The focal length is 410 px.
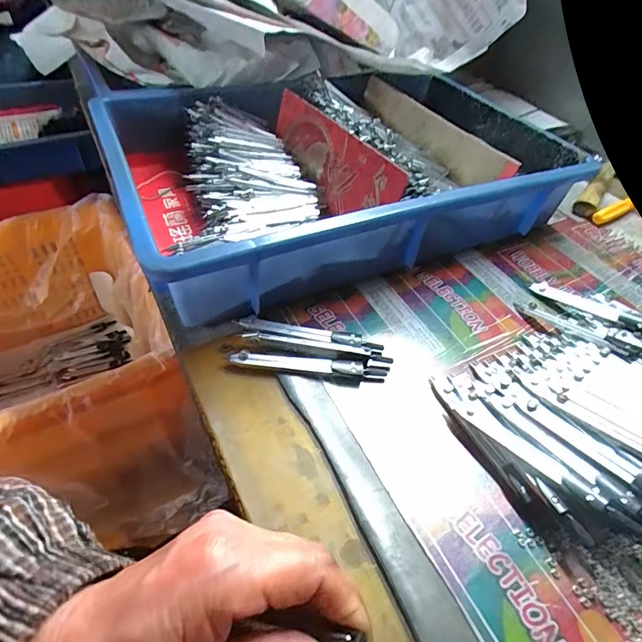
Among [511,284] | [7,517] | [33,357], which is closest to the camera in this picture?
[7,517]

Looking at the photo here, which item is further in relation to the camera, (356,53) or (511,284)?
(356,53)

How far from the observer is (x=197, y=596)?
0.140 m

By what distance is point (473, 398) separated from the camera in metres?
0.286

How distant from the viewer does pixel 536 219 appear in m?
0.414

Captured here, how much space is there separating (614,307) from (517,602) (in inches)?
10.01

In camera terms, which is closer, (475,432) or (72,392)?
(475,432)

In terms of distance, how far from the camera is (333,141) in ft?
1.358

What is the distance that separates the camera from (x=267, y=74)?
1.490 ft

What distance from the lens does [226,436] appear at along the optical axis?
26.2cm

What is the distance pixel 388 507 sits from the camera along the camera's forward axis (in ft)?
0.787

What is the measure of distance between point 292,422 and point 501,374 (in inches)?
6.13

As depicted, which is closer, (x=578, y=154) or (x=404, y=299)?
(x=404, y=299)

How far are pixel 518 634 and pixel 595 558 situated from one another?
6.6 cm

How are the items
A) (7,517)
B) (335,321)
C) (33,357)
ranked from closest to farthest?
(7,517)
(335,321)
(33,357)

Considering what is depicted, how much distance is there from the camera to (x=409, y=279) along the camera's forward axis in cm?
38.8

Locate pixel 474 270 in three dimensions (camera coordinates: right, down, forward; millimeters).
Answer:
(148, -48, 397)

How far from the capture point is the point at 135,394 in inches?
18.78

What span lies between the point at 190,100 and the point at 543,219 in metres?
0.397

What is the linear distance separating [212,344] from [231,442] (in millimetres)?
85

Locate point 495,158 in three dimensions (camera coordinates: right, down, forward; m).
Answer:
(0.162, -0.150, 0.383)

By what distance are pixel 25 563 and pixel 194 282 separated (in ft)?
0.542

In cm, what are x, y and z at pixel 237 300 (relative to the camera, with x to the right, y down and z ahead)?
(-6.4, -1.5, 31.6)
